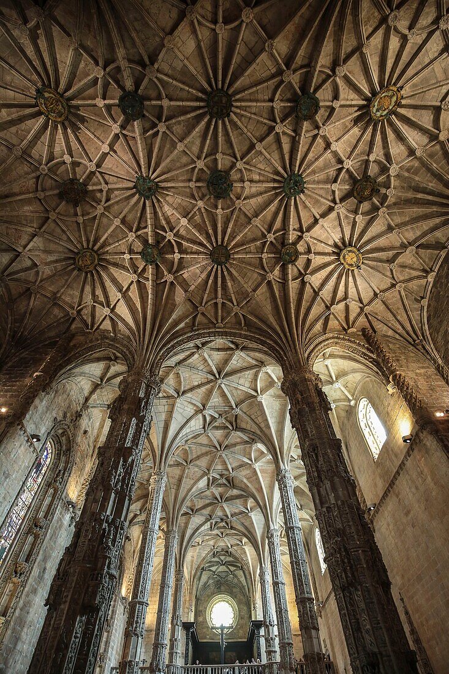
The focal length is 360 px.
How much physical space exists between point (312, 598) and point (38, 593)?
434 inches

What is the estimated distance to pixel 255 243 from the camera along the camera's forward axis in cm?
1706

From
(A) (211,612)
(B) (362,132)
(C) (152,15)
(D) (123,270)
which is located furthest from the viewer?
(A) (211,612)

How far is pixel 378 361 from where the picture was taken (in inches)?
617

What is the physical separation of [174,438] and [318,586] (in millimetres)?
14772

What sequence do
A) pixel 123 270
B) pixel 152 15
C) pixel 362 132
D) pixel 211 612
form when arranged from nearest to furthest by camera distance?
pixel 152 15, pixel 362 132, pixel 123 270, pixel 211 612

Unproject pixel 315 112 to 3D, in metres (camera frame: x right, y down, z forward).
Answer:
(3.43, -8.51, 13.60)

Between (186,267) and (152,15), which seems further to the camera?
(186,267)

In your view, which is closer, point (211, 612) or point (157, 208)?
point (157, 208)

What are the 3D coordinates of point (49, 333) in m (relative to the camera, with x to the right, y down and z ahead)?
(-8.47, -0.19, 17.42)

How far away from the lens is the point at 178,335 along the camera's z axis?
1734 cm

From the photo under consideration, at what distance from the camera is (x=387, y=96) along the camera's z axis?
43.5ft

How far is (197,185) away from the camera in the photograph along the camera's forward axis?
15812mm

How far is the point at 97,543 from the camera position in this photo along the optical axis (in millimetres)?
9641

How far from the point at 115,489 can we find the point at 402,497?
11.1 m

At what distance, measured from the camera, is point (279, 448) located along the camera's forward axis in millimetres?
21062

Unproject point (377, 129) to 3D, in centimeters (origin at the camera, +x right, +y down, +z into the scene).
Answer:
(602, -815, 1411)

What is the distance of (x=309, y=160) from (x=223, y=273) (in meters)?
6.23

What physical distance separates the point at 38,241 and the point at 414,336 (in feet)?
57.3

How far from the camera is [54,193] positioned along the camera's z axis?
49.8 feet

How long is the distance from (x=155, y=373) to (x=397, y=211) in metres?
12.6

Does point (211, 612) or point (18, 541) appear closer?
point (18, 541)

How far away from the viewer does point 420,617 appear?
491 inches
